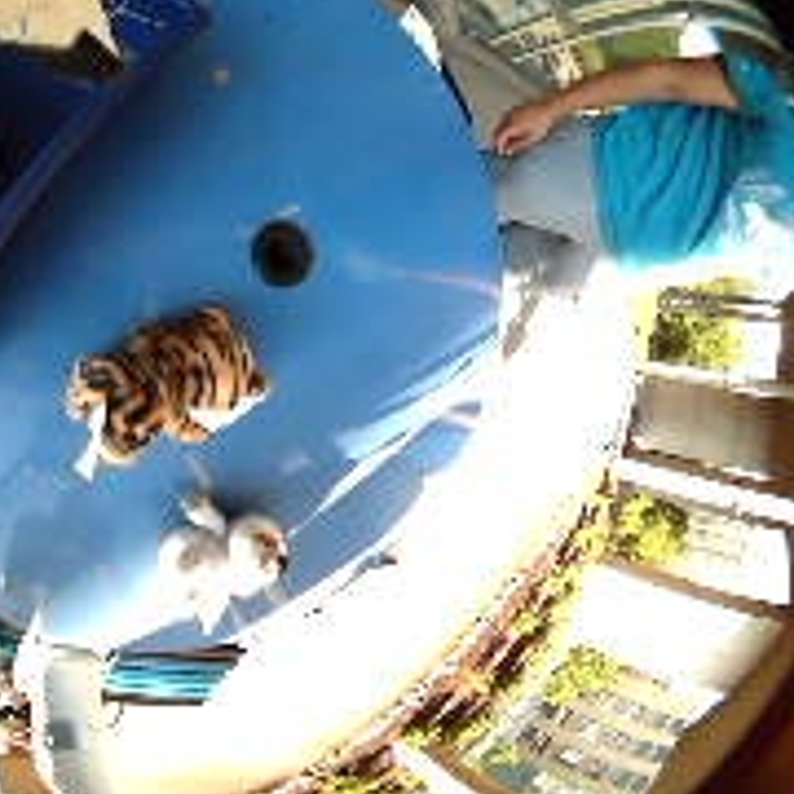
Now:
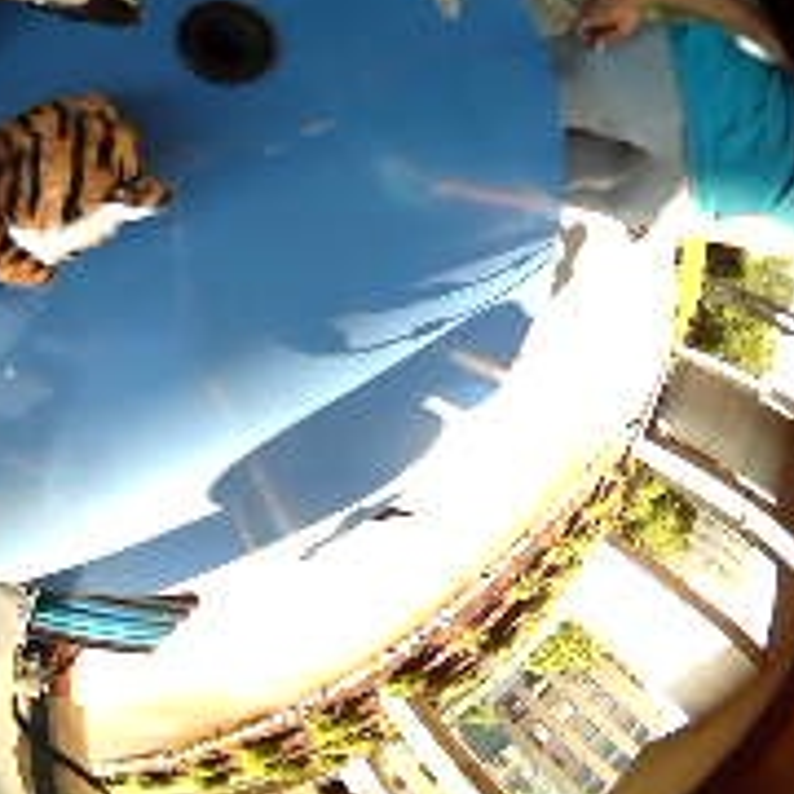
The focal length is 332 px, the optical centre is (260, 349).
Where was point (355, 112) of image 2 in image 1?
[359, 291]
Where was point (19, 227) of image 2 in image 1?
[197, 409]
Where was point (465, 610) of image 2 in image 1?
[468, 654]
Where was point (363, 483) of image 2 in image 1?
[371, 538]
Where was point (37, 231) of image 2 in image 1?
[211, 413]
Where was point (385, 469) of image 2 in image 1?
[386, 526]
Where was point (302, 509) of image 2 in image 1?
[330, 562]
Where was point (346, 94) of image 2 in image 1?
[353, 280]
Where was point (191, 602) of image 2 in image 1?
[239, 652]
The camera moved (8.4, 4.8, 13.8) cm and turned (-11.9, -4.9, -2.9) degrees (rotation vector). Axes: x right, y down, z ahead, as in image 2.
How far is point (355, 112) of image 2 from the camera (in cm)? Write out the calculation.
Match in image 1: (359, 291)
Lens distortion: too large to triangulate
Depth ~ 22.9 cm
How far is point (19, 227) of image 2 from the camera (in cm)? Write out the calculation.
Match in image 1: (197, 409)
Lens distortion: too large to triangulate
Depth ~ 12.4 cm
